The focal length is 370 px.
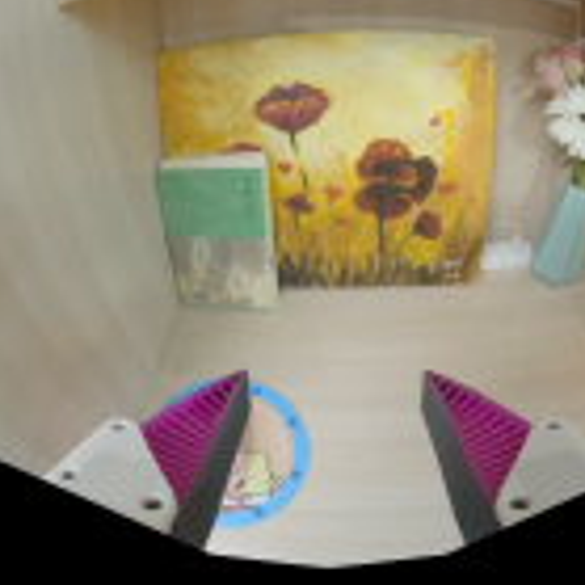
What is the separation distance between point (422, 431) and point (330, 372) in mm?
152

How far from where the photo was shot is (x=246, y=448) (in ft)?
1.430

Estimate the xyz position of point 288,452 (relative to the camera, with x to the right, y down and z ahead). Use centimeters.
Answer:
(-0.9, 19.9, 42.6)

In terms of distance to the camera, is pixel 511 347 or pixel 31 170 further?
pixel 511 347

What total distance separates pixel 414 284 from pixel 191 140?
0.424m

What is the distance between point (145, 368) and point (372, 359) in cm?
33.0

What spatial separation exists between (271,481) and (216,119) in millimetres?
492

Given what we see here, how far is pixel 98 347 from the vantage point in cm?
39.7

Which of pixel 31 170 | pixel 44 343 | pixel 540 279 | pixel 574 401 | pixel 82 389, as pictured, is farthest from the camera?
pixel 540 279

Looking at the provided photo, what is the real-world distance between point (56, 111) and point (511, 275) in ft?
2.366

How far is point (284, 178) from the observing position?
524 millimetres

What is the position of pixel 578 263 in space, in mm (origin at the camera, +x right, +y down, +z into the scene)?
(474, -30, 478)

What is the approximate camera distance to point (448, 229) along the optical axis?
1.717ft

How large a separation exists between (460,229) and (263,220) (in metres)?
0.302

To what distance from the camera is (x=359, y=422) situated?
44.5cm

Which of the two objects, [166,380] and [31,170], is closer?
[31,170]

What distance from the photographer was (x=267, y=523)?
1.184 feet

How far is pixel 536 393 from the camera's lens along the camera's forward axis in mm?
417

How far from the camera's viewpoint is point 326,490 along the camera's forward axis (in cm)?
38.6

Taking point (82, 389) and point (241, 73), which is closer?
point (82, 389)

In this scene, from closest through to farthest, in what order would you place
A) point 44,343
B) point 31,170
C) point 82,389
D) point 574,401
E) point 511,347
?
point 31,170, point 44,343, point 82,389, point 574,401, point 511,347

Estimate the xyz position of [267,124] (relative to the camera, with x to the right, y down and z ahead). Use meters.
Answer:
(-0.040, -0.235, 0.482)

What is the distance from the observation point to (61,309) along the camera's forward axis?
329 mm
